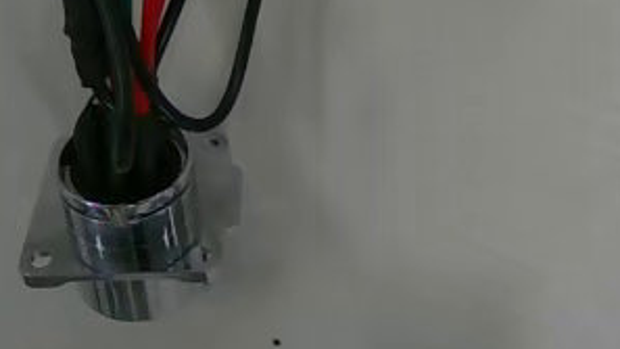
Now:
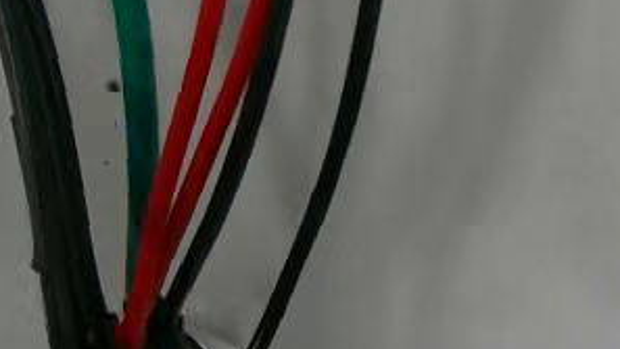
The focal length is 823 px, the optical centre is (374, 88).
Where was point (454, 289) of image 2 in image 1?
[343, 113]
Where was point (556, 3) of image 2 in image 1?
out of view
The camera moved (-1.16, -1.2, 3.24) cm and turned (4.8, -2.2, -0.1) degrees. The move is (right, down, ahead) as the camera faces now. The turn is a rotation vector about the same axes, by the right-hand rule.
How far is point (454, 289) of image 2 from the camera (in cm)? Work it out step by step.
In image 1: (343, 113)
Lens distortion: small
With the camera's turn undone = (343, 113) rotated by (-4.8, 2.2, 0.1) degrees = (374, 182)
Shift in y = 182 − 289 = -107 px
Pixels from centre = 182 − 88 = 94 px
Depth = (focal length × move down − pixels from centre × move ahead) / shift = (823 × (-1.2) − 94 × 3.24) / (-107) = (-987.6 − 304.56) / (-107) = -1292.16 / (-107) = 12.1 cm
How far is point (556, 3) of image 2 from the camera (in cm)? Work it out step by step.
In image 1: out of view, so can't triangulate
Depth ≈ 10.8 cm
